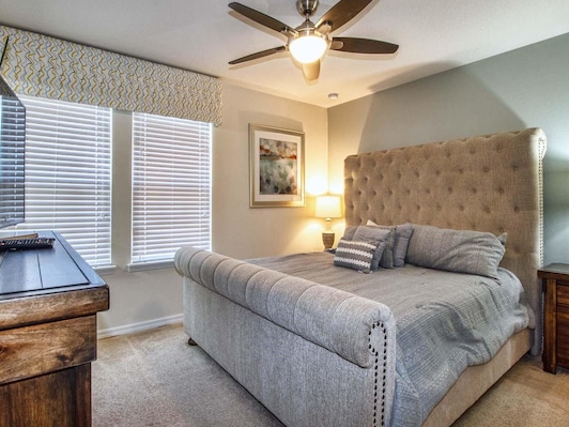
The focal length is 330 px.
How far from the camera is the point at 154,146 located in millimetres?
3207

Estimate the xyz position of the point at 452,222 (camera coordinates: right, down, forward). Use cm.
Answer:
(156, 8, 307)

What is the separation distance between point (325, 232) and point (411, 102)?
1830 mm

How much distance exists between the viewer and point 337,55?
2906 mm

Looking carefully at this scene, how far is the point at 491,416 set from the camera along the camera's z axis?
188 cm

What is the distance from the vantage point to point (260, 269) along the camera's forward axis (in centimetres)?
191

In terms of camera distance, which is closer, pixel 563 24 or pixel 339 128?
pixel 563 24

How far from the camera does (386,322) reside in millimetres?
1248

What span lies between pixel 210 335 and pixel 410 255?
179 cm

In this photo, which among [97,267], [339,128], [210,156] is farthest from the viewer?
[339,128]

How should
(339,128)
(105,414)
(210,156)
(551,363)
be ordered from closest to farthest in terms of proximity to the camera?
(105,414) < (551,363) < (210,156) < (339,128)

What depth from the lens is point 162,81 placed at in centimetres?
314

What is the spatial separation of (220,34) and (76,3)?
0.99 meters

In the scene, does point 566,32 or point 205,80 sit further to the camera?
point 205,80

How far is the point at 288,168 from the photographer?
418cm

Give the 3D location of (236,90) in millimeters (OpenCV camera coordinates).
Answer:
(-541, -1398, 3713)

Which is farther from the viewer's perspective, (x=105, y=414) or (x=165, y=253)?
(x=165, y=253)

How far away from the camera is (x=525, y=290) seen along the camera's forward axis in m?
2.62

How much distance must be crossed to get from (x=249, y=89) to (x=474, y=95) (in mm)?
2333

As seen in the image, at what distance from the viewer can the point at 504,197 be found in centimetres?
276

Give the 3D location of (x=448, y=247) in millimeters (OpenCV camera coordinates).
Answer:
(1321, 275, 2660)

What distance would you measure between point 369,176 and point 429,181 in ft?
2.31

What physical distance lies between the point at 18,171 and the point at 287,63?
2.39 meters
